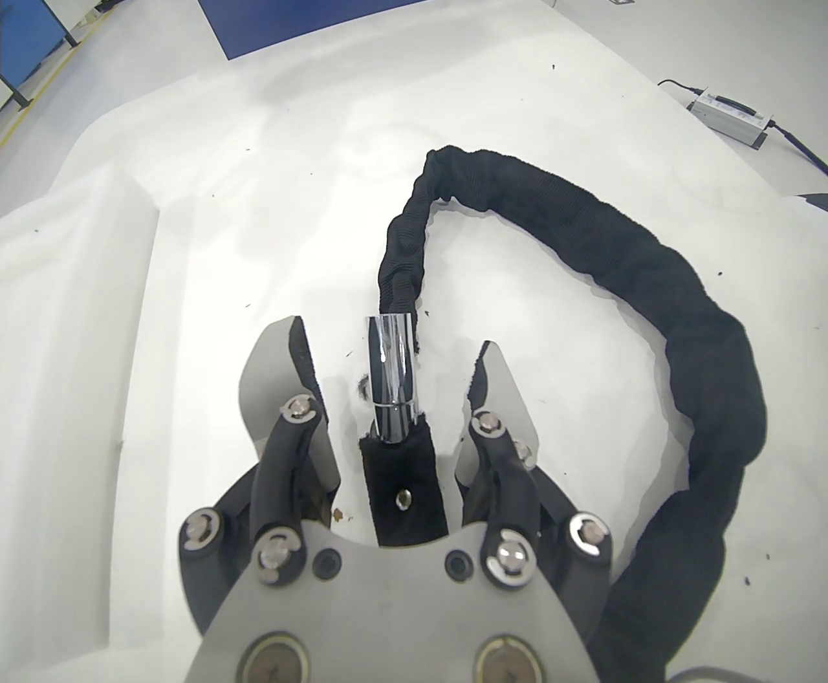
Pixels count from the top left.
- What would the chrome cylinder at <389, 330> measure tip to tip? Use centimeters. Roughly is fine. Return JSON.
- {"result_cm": 5}
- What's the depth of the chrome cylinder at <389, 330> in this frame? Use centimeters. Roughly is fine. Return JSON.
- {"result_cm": 12}
